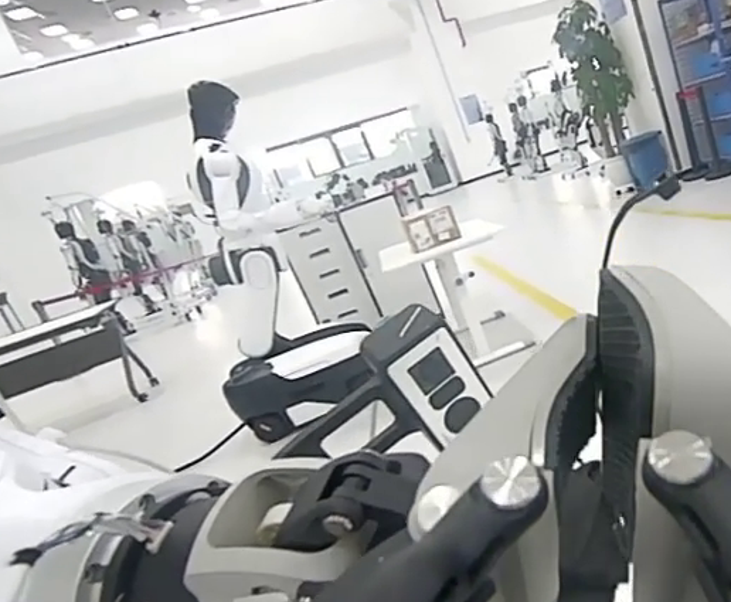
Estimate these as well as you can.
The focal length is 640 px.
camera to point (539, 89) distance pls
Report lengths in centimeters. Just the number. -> 601.0
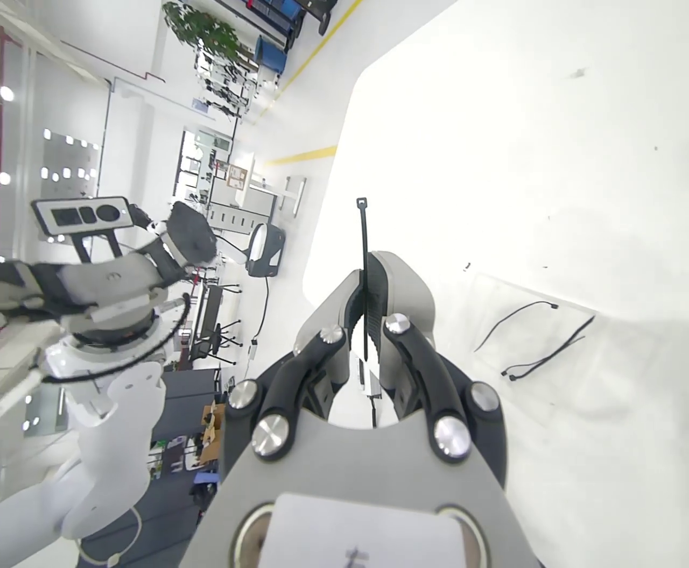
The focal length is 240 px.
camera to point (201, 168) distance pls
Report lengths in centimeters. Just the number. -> 537.1
